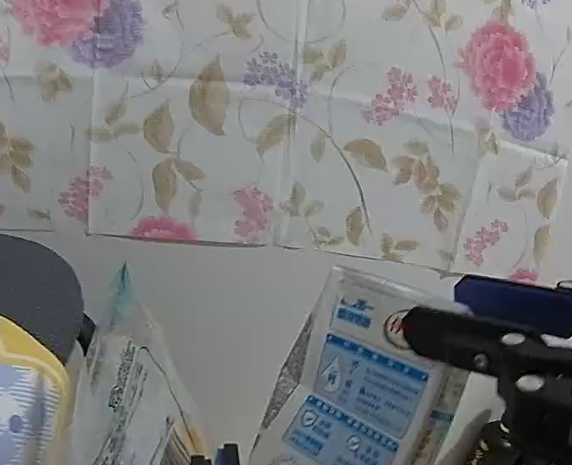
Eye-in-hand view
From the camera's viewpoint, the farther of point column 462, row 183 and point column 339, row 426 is point column 462, row 183.
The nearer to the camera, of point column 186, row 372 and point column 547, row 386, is point column 547, row 386.
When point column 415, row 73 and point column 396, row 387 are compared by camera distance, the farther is point column 415, row 73.
